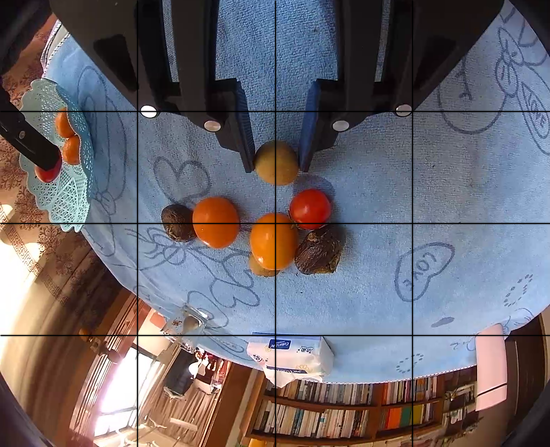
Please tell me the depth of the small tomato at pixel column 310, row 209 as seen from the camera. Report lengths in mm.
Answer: ~132 millimeters.
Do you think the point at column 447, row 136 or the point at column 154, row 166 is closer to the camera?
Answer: The point at column 447, row 136.
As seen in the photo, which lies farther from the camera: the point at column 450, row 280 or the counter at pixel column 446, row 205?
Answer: The point at column 450, row 280.
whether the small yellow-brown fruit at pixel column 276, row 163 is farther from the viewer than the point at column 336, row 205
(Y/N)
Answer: N.
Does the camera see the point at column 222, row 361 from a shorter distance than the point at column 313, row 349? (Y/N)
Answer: N.
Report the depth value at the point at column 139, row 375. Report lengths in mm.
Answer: ~2411 millimeters.
